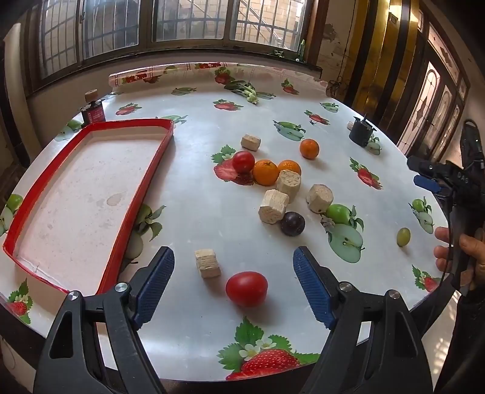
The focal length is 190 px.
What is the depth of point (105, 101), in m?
0.442
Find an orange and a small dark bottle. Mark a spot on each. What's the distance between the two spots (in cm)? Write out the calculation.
Orange: at (265, 170), depth ≈ 23.2 cm
Small dark bottle: at (93, 112), depth ≈ 30.7 cm
Difference across the image ≈ 39.7 cm
Depth difference = 30.7 − 23.2 = 7.5 cm
Straight-line distance = √(difference across the image² + depth difference²) = √(39.7² + 7.5²) = 40.4 cm
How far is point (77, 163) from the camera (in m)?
0.241
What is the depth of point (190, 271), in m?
0.160
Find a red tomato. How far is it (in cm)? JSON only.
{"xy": [246, 289], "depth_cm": 13.1}
